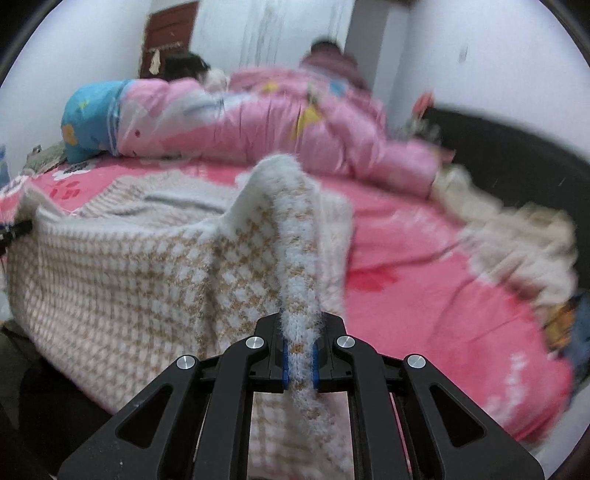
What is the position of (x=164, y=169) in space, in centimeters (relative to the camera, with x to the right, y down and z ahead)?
(-36.3, -19.4, 50.3)

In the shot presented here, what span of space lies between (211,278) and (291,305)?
7.4 cm

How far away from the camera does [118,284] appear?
133 mm

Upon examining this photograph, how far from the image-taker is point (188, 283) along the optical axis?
134 mm

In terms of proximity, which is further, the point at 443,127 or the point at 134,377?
the point at 443,127

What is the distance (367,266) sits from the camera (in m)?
0.30

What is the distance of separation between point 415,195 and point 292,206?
0.56 metres

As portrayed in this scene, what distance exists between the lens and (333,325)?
89 millimetres

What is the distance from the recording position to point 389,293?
0.863ft

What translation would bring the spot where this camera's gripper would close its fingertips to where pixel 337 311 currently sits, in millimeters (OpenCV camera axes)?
(33, 28, 75)

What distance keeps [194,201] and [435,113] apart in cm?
150.6

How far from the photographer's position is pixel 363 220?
0.40m

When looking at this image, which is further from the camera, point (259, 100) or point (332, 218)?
point (259, 100)

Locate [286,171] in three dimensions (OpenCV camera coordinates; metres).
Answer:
(-0.008, -0.037, 0.115)

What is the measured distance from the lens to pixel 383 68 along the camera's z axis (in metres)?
2.04

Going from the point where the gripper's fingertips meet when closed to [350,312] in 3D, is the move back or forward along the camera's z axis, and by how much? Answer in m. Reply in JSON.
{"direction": "forward", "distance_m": 0.102}

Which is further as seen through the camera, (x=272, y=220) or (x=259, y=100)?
(x=259, y=100)

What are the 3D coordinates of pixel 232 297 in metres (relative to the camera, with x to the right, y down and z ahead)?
(-0.042, 0.033, 0.132)

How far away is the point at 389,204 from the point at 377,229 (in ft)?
0.48

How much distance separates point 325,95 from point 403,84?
2058mm

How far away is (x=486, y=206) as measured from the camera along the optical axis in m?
0.47

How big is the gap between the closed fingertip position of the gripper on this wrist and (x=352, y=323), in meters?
0.11

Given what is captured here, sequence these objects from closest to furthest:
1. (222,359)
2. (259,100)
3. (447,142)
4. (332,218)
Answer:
(222,359)
(332,218)
(259,100)
(447,142)

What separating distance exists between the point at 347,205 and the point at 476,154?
2.848 feet

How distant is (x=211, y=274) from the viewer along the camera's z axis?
0.14 m

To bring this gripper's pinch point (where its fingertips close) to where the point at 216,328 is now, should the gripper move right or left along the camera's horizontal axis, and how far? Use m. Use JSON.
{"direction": "left", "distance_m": 0.055}

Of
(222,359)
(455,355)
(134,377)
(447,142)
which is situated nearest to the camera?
(222,359)
